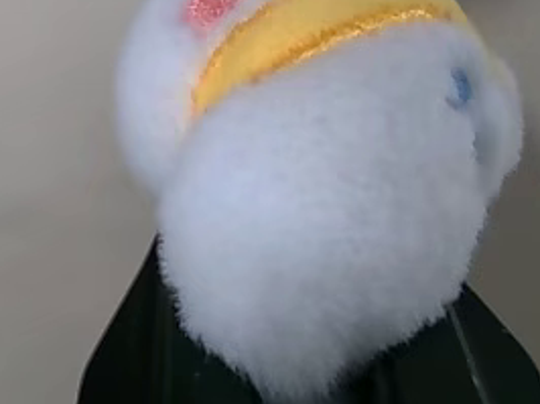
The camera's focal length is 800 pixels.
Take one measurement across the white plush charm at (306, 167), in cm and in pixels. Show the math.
True size ≈ 3.7 cm
Opposite edges: (160, 256), (494, 55)
Size in the image = sqrt((494 - 160)^2 + (256 - 55)^2) = 390 px
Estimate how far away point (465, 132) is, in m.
0.069
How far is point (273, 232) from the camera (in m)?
0.061
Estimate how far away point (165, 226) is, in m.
0.071
